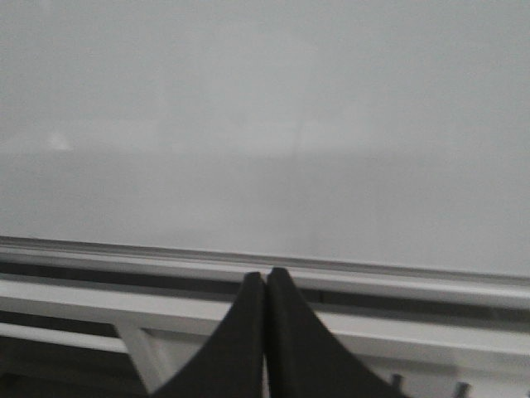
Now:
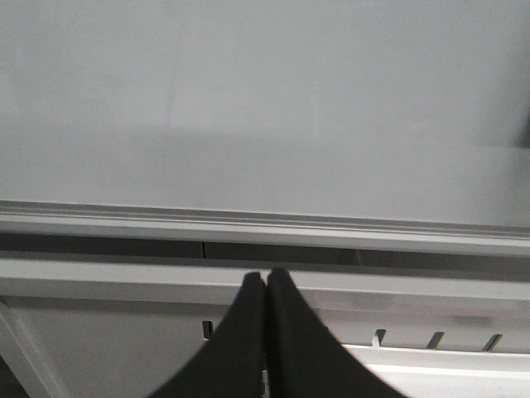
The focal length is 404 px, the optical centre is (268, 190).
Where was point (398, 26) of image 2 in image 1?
out of view
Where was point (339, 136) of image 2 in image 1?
[505, 188]
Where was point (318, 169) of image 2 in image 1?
[479, 225]
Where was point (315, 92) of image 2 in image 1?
[478, 142]
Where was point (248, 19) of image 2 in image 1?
[405, 74]
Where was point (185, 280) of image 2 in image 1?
hidden
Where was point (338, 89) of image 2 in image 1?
[505, 138]
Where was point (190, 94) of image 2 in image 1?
[339, 152]
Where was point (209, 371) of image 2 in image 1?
on the gripper
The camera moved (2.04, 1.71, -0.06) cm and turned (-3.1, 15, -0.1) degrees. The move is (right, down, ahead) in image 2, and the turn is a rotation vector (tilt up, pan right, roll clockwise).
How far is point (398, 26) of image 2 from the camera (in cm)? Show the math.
Match in image 1: out of view, so can't triangulate
Depth by eye ≈ 18.6 cm
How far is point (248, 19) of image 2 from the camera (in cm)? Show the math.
Match in image 1: (405, 74)
Lens distortion: small
Without the rotation = (405, 74) rotated by (3.1, -15, 0.1) degrees = (296, 57)
Shift in x = 296 − 248 = 48 px
Pixels from centre = 296 − 268 = 28 px
Depth = (focal length × move right − pixels from centre × move ahead) / shift = (404 × 2.04 − 28 × (-0.06)) / 48 = (824.16 − (-1.68)) / 48 = 825.84 / 48 = 17.2 cm
